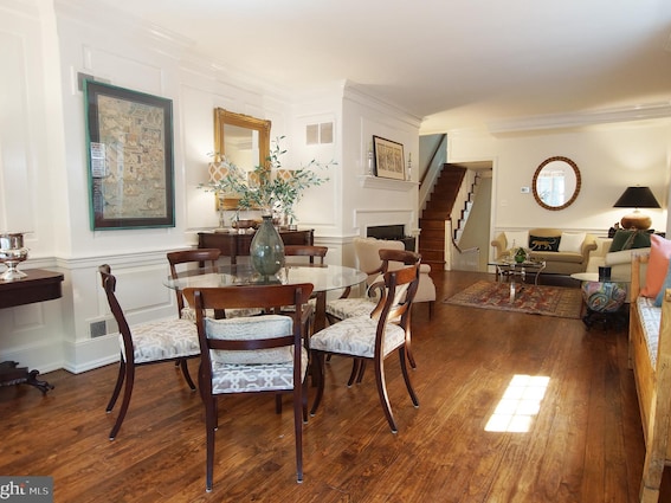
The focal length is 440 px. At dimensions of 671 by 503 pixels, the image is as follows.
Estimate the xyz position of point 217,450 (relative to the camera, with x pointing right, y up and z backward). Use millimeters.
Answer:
(-569, -959, -2124)

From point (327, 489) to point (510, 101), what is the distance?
5550mm

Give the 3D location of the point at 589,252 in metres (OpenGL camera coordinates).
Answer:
(3.87, -0.02, -6.51)

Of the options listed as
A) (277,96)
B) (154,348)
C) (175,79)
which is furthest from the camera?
(277,96)

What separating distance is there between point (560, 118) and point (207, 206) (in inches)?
223

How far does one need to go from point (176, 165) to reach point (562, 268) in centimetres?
572

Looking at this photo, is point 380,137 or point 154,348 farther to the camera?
point 380,137

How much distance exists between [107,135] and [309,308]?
206 centimetres

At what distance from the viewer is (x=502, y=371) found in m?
3.10

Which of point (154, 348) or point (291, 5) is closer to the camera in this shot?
point (154, 348)

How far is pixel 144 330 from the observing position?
2482 millimetres

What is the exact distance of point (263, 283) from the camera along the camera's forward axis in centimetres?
252

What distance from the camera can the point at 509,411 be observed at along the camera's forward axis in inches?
98.4

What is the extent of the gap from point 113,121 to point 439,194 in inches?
265

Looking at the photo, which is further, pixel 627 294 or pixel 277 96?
pixel 277 96

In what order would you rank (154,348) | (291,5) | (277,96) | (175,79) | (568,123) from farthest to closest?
(568,123) → (277,96) → (175,79) → (291,5) → (154,348)

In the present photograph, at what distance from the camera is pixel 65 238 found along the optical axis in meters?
3.15

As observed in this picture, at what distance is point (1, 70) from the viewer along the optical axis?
289 cm

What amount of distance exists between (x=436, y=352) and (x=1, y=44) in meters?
3.72

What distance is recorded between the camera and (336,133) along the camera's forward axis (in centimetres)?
506

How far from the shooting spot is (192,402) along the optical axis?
2.65 meters

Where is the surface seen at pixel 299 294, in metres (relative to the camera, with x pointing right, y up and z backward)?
(-0.15, -0.18, -1.81)

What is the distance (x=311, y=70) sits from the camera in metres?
4.52
